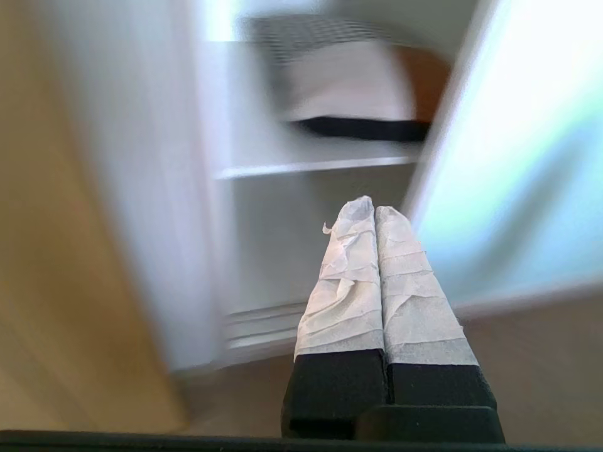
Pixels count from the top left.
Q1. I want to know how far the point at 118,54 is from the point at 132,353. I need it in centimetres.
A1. 41.6 centimetres.

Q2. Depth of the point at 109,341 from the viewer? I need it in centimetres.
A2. 57.8 centimetres.

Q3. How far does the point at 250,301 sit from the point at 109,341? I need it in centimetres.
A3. 51.0 centimetres.

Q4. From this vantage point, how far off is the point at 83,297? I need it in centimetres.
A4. 49.9 centimetres.

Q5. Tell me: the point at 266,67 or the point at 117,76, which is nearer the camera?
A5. The point at 117,76.

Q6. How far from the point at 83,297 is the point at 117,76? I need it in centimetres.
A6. 25.8 centimetres.

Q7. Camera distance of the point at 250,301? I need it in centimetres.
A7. 106.9 centimetres.

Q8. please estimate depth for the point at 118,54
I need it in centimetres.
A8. 41.7 centimetres.

